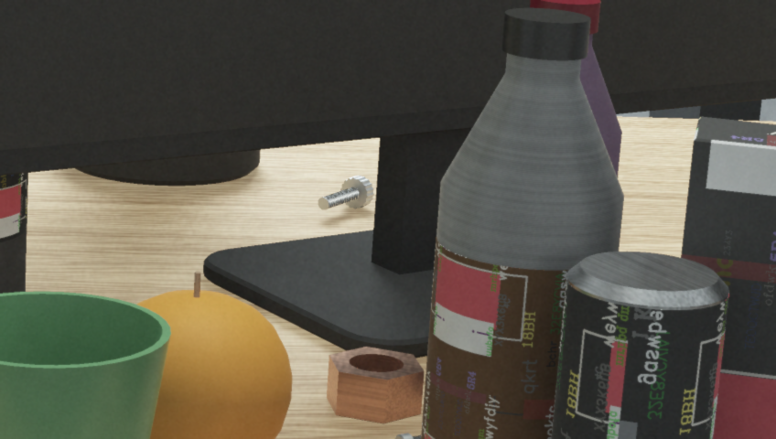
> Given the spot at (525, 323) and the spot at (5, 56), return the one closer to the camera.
the spot at (525, 323)
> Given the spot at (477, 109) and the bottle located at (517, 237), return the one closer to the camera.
the bottle located at (517, 237)
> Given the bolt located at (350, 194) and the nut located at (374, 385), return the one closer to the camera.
the nut
